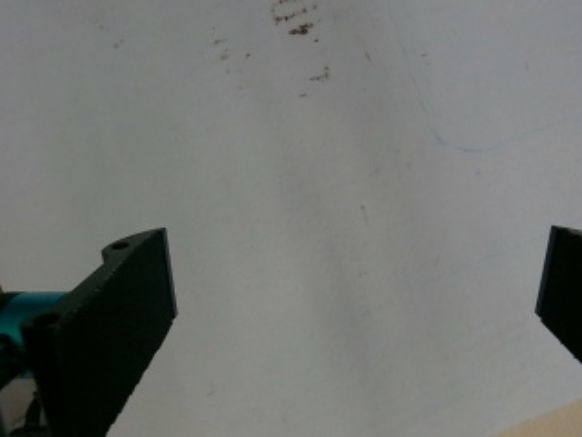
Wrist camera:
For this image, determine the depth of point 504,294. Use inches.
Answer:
10
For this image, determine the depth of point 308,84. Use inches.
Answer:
10
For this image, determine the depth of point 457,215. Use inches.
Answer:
10
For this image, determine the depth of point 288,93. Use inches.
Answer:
10
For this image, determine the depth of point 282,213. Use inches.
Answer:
10
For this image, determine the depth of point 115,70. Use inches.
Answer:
10
